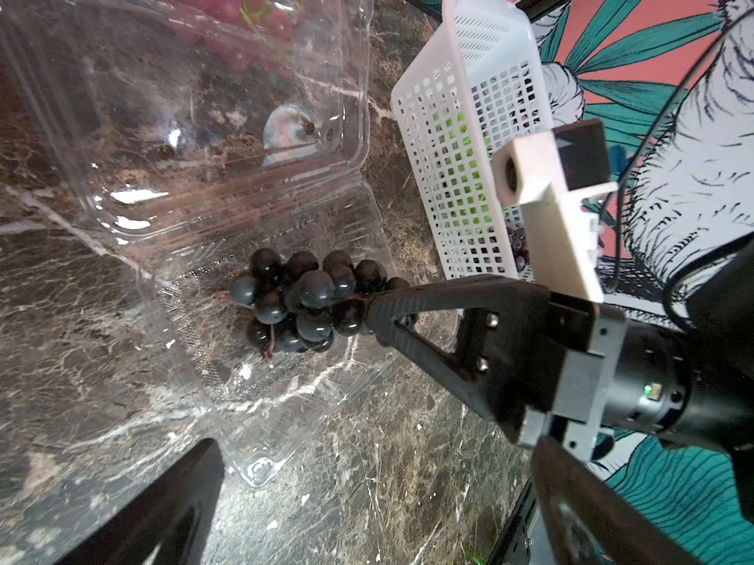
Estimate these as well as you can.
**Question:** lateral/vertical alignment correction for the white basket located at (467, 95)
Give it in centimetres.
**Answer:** right by 8.2 cm and up by 9.3 cm

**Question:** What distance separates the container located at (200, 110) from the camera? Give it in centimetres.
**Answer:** 21.8 cm

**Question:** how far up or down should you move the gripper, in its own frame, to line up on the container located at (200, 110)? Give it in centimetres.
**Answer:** up by 8.3 cm

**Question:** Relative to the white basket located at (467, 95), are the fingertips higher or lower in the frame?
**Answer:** lower

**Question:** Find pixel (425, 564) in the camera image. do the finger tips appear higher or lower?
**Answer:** higher

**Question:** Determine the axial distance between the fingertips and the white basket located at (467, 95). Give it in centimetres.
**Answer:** 24.9 cm

